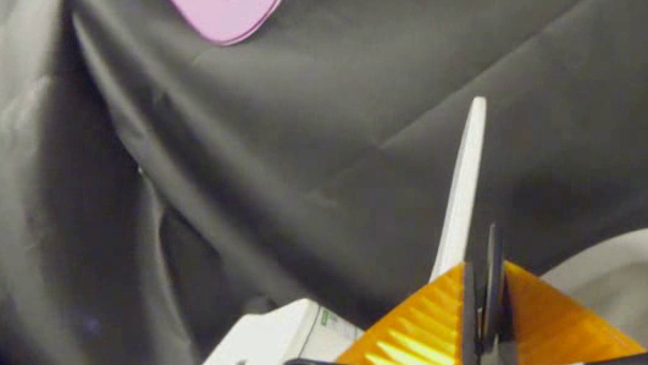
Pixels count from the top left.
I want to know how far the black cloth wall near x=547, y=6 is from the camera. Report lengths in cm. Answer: 41.5 cm
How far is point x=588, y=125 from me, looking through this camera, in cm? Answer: 46.4 cm
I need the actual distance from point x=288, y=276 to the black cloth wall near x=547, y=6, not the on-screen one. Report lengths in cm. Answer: 68.0 cm
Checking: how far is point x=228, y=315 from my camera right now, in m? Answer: 0.659 m
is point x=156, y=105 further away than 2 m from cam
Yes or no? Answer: no
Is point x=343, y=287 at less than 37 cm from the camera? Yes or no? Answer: no
